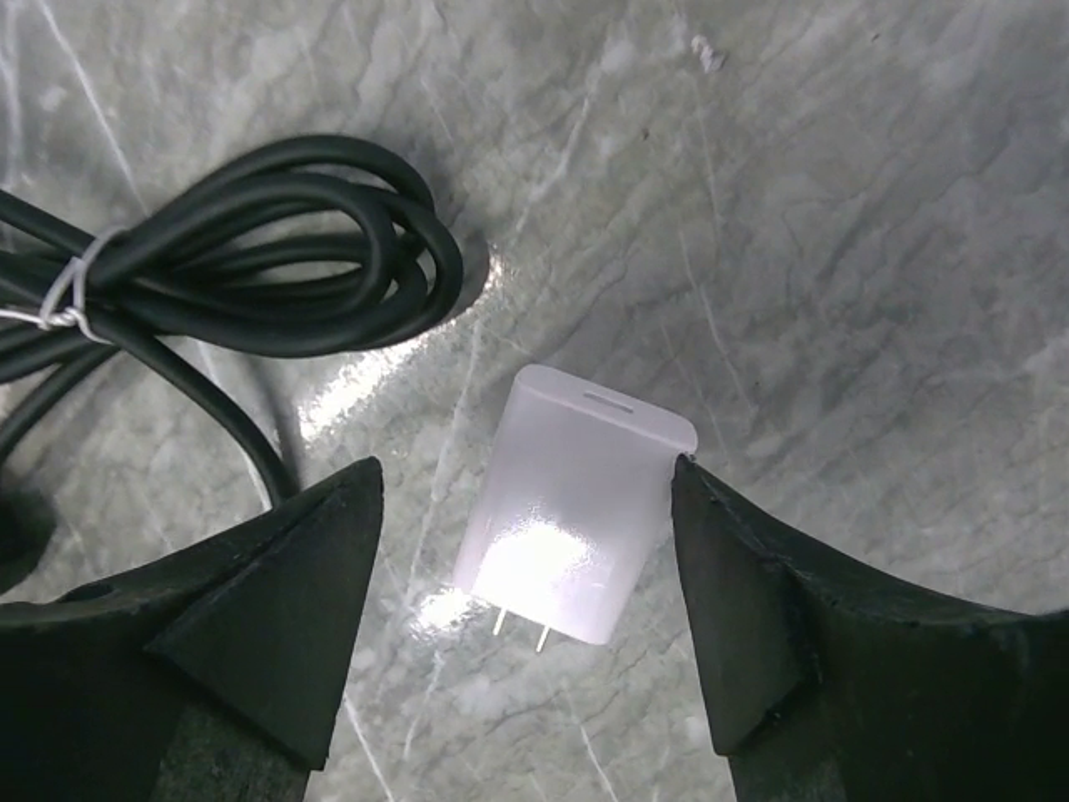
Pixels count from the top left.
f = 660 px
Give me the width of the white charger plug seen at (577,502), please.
4 cm

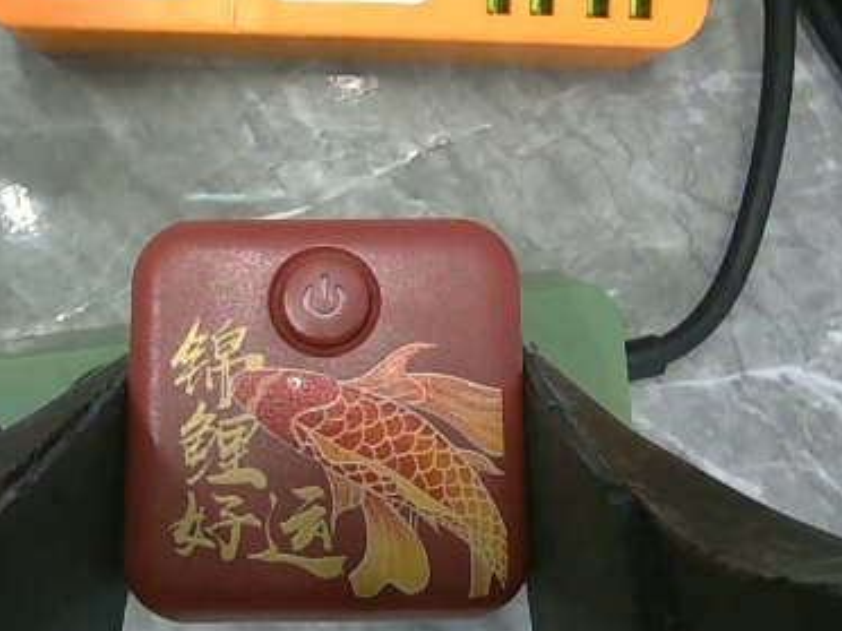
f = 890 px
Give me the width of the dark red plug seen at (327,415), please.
5 cm

